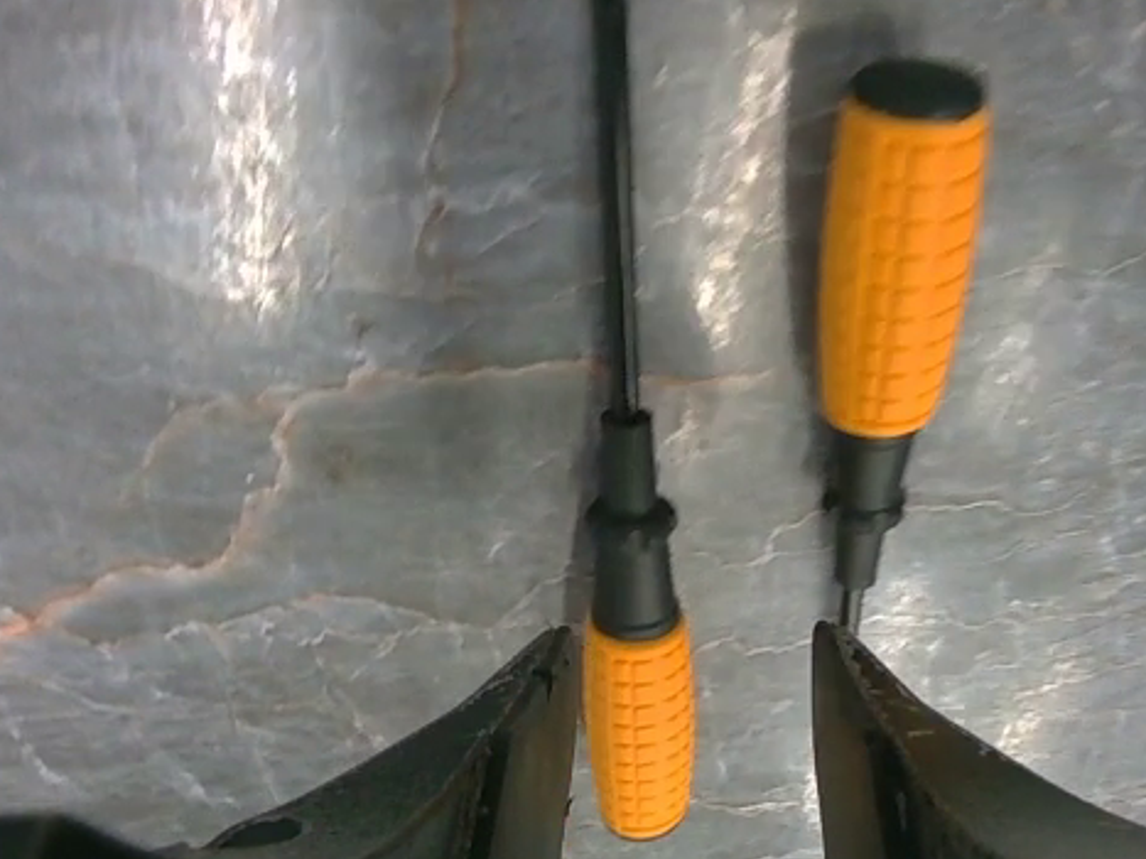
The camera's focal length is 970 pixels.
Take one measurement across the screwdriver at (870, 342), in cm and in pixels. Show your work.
Physical size ≈ 2.1 cm
Opposite edges: (819, 336), (951, 352)
Size in the image = sqrt((951 - 819)^2 + (352 - 336)^2) = 133 px
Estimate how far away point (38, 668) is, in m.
0.172
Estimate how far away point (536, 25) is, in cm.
12.8
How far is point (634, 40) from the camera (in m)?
0.132
